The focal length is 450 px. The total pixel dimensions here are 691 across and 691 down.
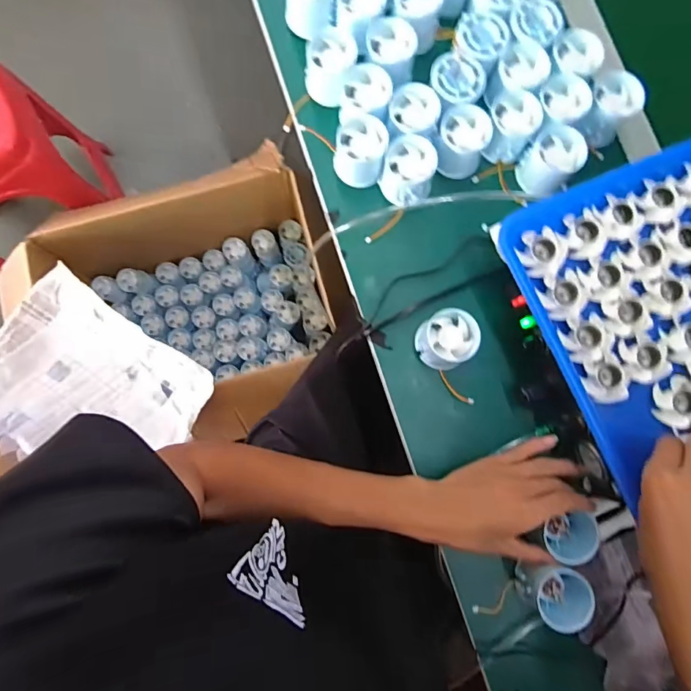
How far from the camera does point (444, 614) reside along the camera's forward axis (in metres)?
0.451

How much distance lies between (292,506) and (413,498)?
0.359ft

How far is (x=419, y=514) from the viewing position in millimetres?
400

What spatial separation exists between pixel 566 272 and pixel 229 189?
0.632m

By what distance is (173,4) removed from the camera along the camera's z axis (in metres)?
1.349

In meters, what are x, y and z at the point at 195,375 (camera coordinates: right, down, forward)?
(-0.247, 0.049, 0.732)

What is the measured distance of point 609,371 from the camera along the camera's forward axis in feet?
1.303

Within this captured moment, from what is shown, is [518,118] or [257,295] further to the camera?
[257,295]

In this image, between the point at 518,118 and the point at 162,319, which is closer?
the point at 518,118

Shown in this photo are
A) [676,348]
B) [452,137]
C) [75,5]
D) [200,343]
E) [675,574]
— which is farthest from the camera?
[75,5]

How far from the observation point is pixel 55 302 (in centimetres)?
74.8

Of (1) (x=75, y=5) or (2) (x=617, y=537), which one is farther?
(1) (x=75, y=5)

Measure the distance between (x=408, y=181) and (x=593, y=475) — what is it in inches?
13.73

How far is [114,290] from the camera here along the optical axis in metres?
1.012

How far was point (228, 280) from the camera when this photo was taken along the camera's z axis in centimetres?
106.4

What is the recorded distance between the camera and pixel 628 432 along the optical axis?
403 mm

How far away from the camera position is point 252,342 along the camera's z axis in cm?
99.5

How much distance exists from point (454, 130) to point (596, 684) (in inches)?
22.57

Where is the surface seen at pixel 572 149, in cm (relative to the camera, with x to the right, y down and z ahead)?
(23.9, -20.7, 47.0)

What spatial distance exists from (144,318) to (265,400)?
41.0 centimetres

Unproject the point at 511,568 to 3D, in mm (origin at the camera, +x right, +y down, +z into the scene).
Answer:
(168, 226, 452)

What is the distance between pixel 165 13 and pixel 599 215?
1549 millimetres

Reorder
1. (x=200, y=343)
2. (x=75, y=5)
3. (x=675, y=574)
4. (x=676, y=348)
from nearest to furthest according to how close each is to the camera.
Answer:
1. (x=675, y=574)
2. (x=676, y=348)
3. (x=200, y=343)
4. (x=75, y=5)
